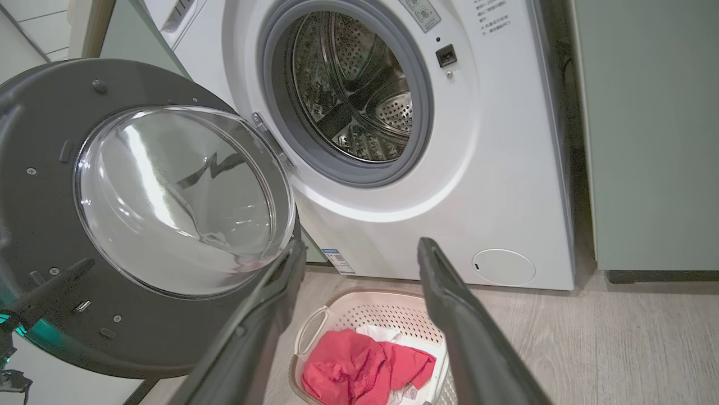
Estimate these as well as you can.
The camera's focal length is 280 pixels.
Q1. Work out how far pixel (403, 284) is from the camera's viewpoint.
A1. 72 centimeters

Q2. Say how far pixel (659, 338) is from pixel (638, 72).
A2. 40 centimeters

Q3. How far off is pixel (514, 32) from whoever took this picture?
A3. 28 centimeters

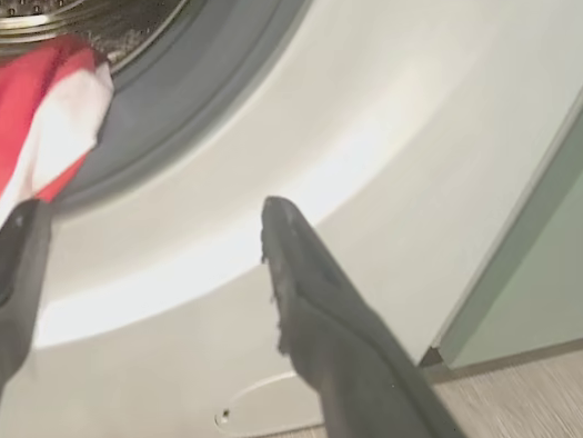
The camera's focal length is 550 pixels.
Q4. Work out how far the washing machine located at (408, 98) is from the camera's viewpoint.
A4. 26 centimeters

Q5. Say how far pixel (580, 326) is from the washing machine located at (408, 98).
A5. 36 centimeters

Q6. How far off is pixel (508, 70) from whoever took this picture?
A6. 25 centimeters

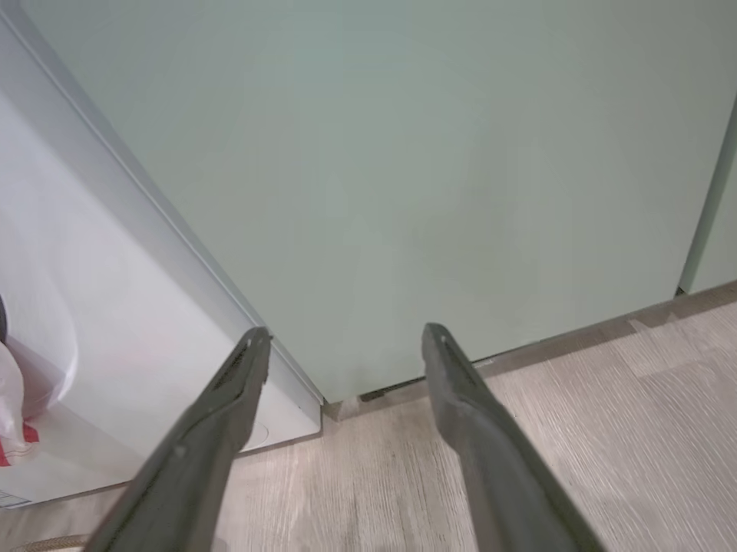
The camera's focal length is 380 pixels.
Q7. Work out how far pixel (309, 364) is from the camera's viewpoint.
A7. 40 centimeters

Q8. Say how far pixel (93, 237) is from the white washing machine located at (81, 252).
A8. 2 centimeters

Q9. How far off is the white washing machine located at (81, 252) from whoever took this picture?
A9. 26 centimeters

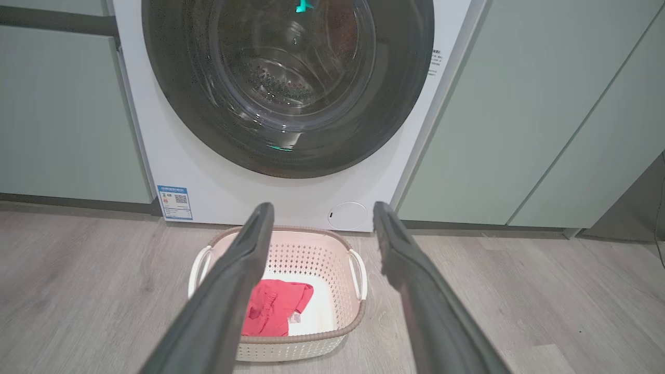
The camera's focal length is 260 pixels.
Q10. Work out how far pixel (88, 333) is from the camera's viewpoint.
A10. 45 centimeters

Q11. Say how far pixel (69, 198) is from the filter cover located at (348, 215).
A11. 70 centimeters

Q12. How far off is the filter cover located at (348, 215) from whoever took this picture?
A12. 72 centimeters

